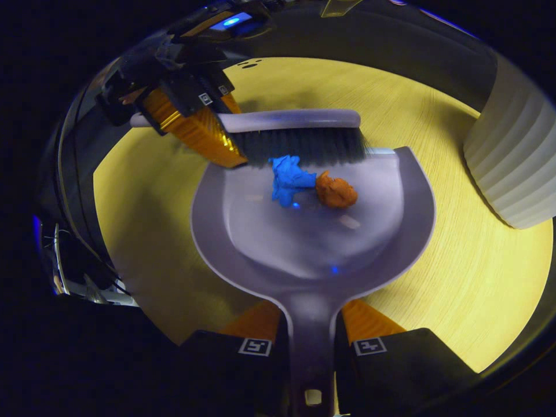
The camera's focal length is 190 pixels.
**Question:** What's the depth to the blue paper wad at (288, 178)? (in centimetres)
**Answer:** Roughly 15.6 cm.

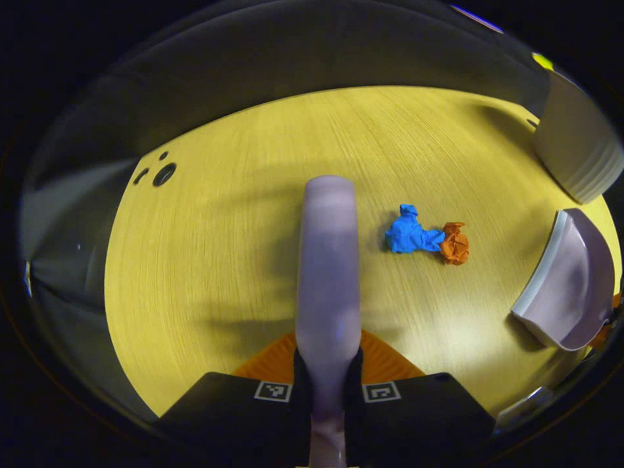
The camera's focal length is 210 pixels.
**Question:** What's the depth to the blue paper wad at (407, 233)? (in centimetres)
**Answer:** Roughly 14.2 cm.

